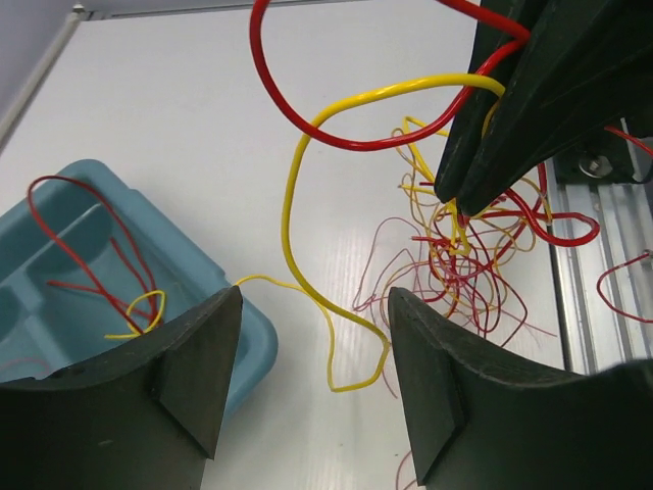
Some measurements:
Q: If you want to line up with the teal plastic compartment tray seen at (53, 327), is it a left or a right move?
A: Easy: left.
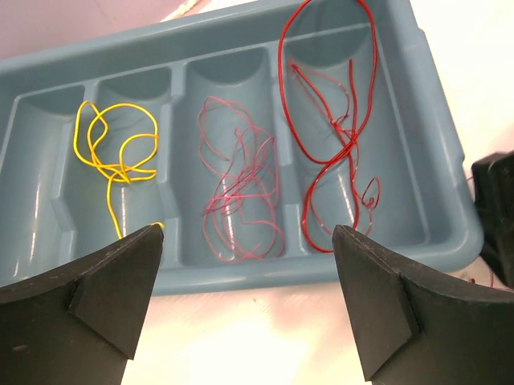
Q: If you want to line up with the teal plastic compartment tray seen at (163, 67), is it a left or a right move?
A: Easy: left.
